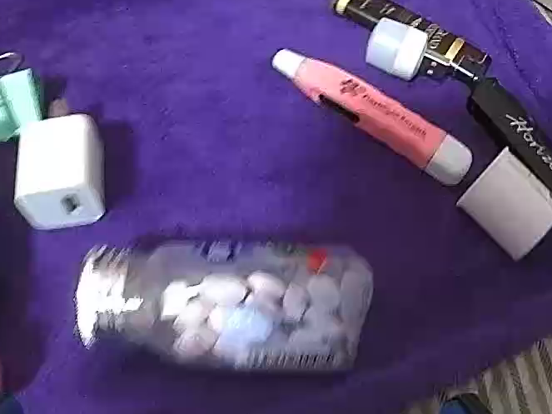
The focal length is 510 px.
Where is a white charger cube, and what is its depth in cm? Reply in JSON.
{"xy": [57, 188], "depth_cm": 15.8}
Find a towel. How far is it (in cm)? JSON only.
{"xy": [158, 37], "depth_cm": 21.7}
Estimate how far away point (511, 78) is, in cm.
20.8
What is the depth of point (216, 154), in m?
0.19
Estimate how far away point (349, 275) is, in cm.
14.3
